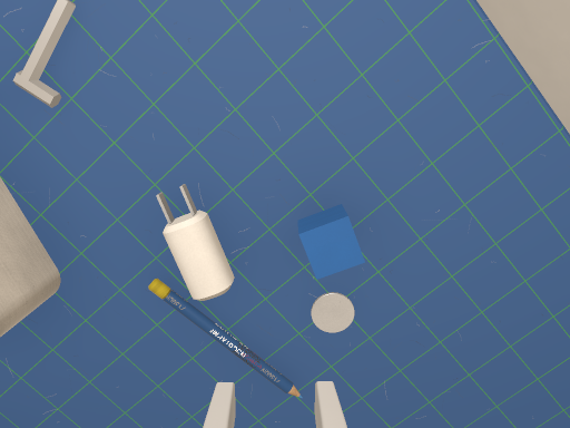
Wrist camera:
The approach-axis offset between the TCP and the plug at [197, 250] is 6 centimetres.
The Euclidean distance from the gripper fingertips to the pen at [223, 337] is 8 centimetres.
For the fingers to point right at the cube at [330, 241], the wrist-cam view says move up.
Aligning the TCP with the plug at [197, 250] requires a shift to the left.
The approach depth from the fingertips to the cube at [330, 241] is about 6 centimetres.
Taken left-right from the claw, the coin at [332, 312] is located 3 centimetres right.
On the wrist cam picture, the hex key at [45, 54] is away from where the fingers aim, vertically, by 13 centimetres up.
